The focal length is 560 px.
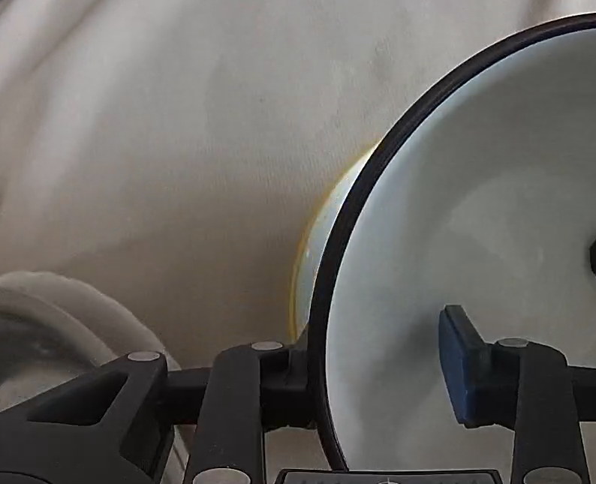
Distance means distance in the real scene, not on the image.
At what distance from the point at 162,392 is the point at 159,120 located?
228 mm

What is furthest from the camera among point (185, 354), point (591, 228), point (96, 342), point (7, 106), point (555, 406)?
point (7, 106)

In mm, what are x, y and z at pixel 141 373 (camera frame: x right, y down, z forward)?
(-27, 23, 93)

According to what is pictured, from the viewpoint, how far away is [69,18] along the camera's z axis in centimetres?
32.3

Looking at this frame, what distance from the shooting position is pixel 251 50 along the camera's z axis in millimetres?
298

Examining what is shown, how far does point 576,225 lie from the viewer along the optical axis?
0.14 metres

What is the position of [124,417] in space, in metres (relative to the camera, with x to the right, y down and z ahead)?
(-0.027, 0.026, 0.079)

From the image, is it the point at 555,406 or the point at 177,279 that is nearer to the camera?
the point at 555,406

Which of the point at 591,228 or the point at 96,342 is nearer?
the point at 591,228

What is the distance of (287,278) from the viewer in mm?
264

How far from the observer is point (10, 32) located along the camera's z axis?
1.071 feet

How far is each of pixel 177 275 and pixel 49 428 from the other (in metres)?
0.20

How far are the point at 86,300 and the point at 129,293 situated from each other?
0.04 meters

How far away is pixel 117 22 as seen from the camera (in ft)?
1.02

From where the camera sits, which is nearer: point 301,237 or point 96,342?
point 96,342

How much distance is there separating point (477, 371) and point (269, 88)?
0.22m

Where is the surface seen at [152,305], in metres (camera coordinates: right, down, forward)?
(-0.072, 0.032, 0.270)

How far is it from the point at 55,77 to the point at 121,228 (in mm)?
108

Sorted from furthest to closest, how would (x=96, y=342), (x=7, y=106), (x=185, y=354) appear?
(x=7, y=106), (x=185, y=354), (x=96, y=342)

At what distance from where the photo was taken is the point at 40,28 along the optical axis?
0.33 meters

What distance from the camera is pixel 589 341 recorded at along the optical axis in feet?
0.48

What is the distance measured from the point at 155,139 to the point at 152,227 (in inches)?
1.92

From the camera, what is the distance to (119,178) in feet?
0.95
